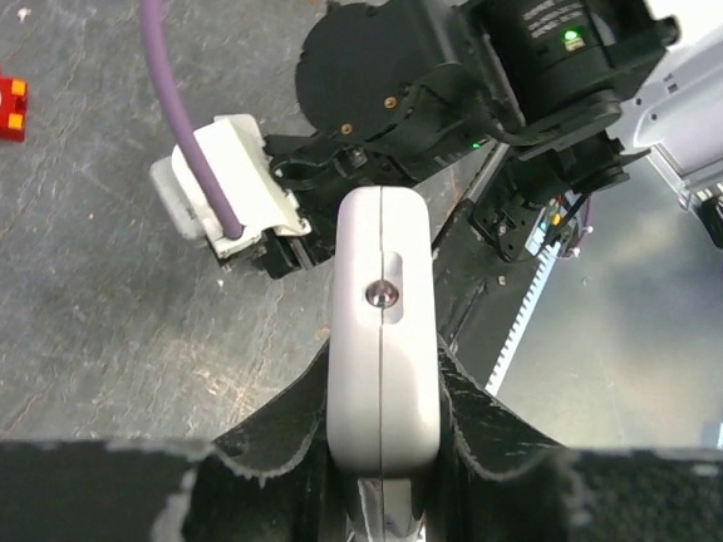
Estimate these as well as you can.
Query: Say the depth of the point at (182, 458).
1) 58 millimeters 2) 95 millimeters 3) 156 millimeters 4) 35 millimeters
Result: 4)
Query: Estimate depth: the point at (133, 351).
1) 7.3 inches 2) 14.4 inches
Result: 2)
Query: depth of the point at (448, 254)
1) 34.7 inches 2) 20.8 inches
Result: 2)
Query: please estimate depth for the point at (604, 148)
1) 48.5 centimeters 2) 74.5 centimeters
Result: 1)
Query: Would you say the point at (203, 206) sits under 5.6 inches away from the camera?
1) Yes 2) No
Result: 2)
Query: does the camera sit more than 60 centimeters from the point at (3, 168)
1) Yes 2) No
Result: 2)
